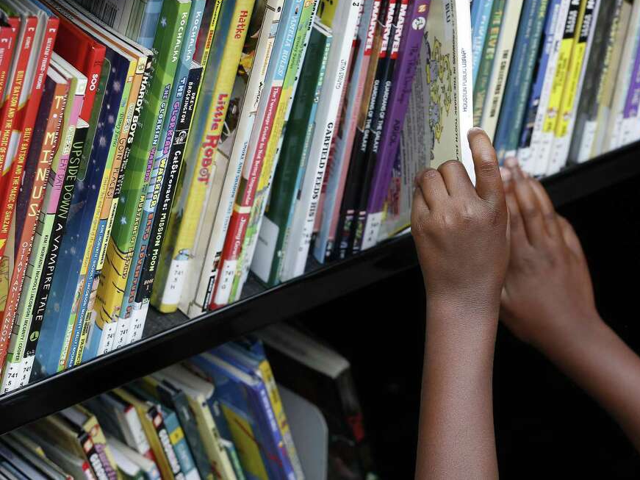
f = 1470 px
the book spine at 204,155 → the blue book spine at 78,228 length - 4.2 inches
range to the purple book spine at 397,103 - 44.7 inches
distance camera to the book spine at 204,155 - 41.7 inches
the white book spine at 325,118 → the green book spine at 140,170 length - 5.9 inches
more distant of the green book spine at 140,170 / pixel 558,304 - pixel 558,304
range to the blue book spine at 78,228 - 39.9 inches
